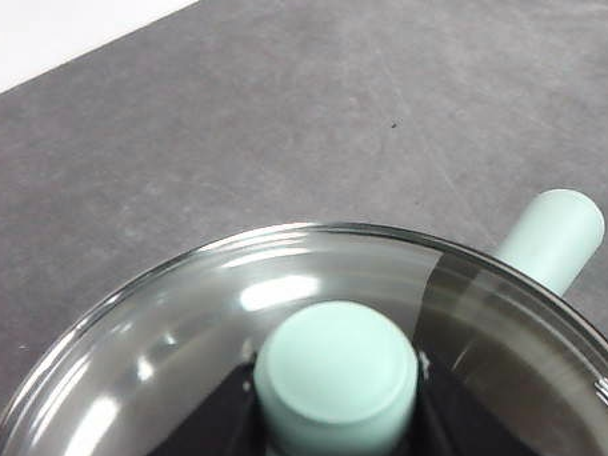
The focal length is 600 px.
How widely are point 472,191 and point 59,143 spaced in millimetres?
311

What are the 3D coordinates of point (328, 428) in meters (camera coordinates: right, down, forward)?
(0.004, 0.031, 0.094)

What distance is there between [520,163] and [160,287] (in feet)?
1.11

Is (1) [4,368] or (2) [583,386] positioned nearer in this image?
(2) [583,386]

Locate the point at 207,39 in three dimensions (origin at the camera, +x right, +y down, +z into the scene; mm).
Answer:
(-91, -179, 581)

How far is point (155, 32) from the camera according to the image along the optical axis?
59.3cm

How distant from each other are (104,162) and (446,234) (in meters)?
0.25

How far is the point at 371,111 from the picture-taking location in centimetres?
49.1

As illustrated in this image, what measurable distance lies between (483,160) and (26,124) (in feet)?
1.17

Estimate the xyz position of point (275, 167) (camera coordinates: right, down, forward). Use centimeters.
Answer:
(-2.1, -4.5, 44.6)

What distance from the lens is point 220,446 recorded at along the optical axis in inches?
3.36

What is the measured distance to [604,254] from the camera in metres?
0.37

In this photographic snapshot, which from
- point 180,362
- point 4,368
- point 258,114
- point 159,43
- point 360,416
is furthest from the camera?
point 159,43

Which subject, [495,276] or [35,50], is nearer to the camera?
[495,276]

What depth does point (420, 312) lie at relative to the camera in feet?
0.58

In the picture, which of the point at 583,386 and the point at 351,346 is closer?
the point at 351,346

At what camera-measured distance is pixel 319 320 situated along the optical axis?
109 mm

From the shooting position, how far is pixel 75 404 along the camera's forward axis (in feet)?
0.51

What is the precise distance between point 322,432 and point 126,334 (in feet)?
0.29

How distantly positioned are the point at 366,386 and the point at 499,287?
0.286ft

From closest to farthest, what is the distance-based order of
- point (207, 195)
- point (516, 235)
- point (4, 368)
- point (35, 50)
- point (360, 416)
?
point (360, 416) → point (516, 235) → point (4, 368) → point (207, 195) → point (35, 50)

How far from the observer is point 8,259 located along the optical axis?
1.284ft

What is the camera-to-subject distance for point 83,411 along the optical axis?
0.513 feet
